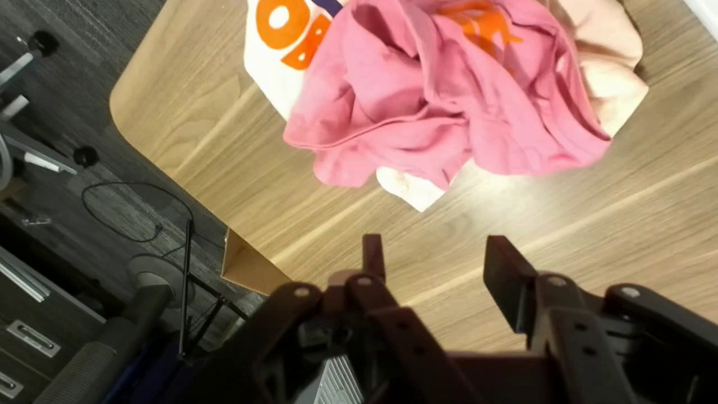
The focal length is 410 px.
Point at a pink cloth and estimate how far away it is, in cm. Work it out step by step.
Location: (415, 102)
Endpoints: (300, 94), (586, 94)
Span in the image = 586 − 300 = 286 px
Physical span ≈ 22.1 cm
Distance = focal length × physical span ÷ span in the image = 410 × 22.1 ÷ 286 = 31.7 cm
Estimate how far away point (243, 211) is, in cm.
54.0
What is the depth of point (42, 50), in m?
1.34
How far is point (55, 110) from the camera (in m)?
1.52
